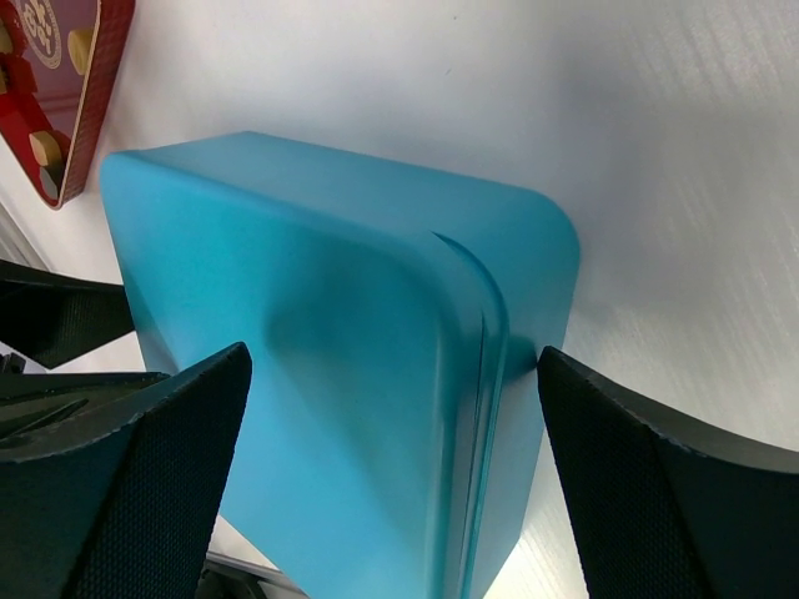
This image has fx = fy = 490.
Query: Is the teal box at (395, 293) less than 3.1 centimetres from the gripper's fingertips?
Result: no
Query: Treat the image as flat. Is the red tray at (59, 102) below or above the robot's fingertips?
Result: above
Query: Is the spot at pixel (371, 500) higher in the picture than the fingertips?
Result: no
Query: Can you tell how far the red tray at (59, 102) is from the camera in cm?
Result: 34.1
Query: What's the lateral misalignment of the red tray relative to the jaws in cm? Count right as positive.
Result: -23.9
